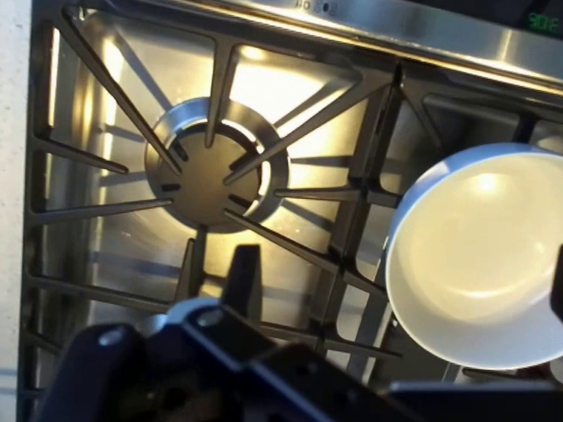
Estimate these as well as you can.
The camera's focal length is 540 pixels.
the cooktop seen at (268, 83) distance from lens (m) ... 0.452
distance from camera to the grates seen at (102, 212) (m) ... 0.472
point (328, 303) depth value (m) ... 0.505
